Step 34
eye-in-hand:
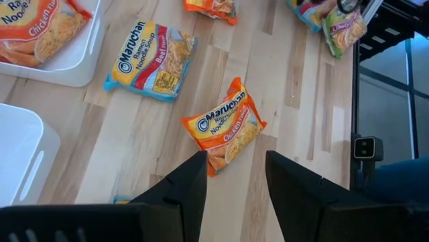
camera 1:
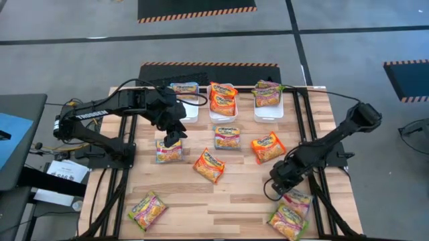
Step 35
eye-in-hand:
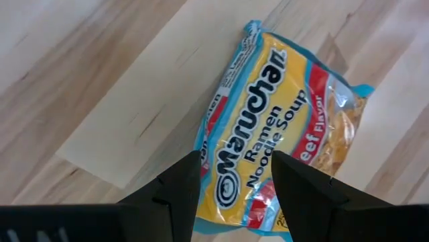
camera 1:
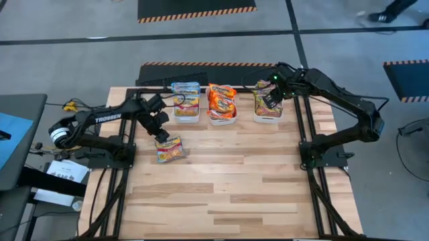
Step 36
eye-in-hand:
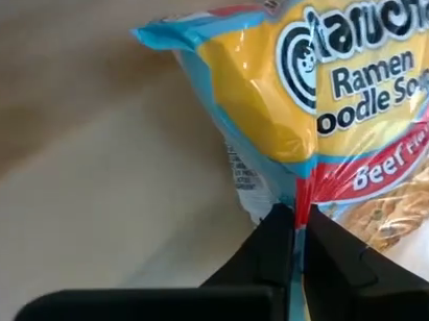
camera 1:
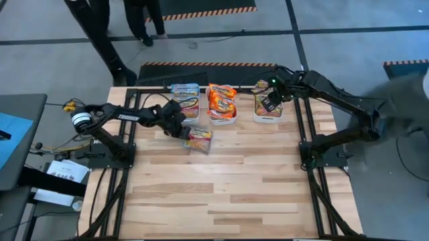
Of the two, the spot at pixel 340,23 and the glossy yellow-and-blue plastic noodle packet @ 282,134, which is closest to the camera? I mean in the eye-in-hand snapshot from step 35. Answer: the glossy yellow-and-blue plastic noodle packet @ 282,134
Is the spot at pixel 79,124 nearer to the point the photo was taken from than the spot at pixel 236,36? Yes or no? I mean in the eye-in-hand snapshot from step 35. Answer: yes
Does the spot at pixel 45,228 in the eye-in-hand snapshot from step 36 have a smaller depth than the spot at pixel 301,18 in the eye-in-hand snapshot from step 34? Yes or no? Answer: yes
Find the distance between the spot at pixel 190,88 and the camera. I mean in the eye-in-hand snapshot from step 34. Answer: 0.396 m
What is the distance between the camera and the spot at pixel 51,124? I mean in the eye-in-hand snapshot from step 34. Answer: 0.316 m
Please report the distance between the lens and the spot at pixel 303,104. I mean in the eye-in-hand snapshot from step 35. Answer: 0.137 m
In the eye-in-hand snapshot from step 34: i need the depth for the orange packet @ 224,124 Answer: 0.342 m
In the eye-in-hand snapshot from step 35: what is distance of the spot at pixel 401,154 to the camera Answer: 0.259 m
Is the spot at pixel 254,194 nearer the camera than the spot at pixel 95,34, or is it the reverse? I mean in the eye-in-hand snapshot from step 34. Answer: the spot at pixel 95,34
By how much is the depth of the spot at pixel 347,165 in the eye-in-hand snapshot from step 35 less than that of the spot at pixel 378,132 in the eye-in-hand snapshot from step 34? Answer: 1.418 m
